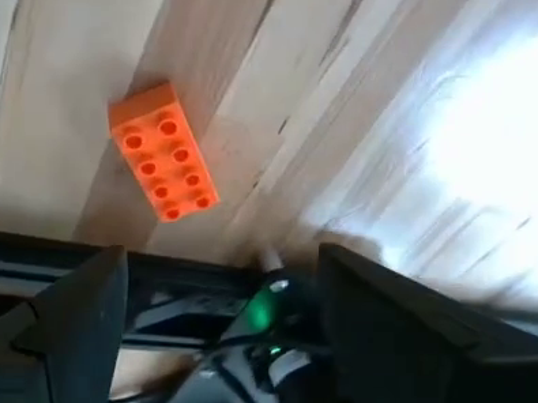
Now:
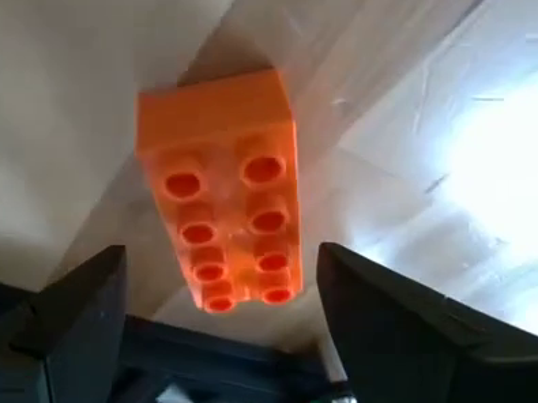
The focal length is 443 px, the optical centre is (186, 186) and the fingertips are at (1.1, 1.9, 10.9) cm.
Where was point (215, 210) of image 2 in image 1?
[153, 153]
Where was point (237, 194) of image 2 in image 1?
[161, 143]
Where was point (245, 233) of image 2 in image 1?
[172, 164]
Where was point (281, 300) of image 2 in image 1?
[206, 205]
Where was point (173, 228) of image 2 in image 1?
[136, 168]
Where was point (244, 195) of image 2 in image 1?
[164, 143]
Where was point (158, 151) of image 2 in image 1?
[119, 128]
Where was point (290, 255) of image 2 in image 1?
[202, 173]
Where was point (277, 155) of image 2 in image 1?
[176, 119]
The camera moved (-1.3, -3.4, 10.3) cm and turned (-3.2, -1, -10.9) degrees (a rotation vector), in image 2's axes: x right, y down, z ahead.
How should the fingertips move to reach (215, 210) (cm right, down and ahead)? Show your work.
Same point in image 1: (153, 153)
Lens distortion: small
Without the rotation = (153, 153) rotated by (3.2, 1, 10.9) degrees = (170, 123)
Shift in y = 123 - 210 = -87 px
Pixels from centre = 123 - 186 = -63 px
Depth = (focal length * move down - pixels from centre * move ahead) / shift = (443 * (-3.4) - (-63) * 10.3) / (-87) = (-1506.2 - (-648.9)) / (-87) = -857.3 / (-87) = 9.9 cm
Right of the camera = (x - centre x) * depth / focal length = (215 - 186) * 9.9 / 443 = 0.6 cm
Down from the camera = (y - centre y) * depth / focal length = (210 - 186) * 9.9 / 443 = 0.5 cm
From the fingertips = (right, down, depth) - fingertips = (0.6, 0.5, 9.9) - (1.1, 1.9, 10.9) = (-0.5, -1.4, -1.0) cm
Between the fingers? maybe
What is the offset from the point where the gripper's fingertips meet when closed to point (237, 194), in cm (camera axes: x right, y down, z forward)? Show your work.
Same point in image 1: (161, 143)
Lens distortion: small
Without the rotation = (161, 143) rotated by (3.2, 1, 10.9) degrees = (180, 115)
Shift in y = 115 - 194 = -79 px
Pixels from centre = 115 - 186 = -71 px
Depth = (focal length * move down - pixels from centre * move ahead) / shift = (443 * (-3.4) - (-71) * 10.3) / (-79) = (-1506.2 - (-731.3)) / (-79) = -774.9 / (-79) = 9.8 cm
Right of the camera = (x - centre x) * depth / focal length = (237 - 186) * 9.8 / 443 = 1.1 cm
Down from the camera = (y - centre y) * depth / focal length = (194 - 186) * 9.8 / 443 = 0.2 cm
From the fingertips = (right, down, depth) - fingertips = (1.1, 0.2, 9.8) - (1.1, 1.9, 10.9) = (0.0, -1.7, -1.1) cm
Between the fingers? no
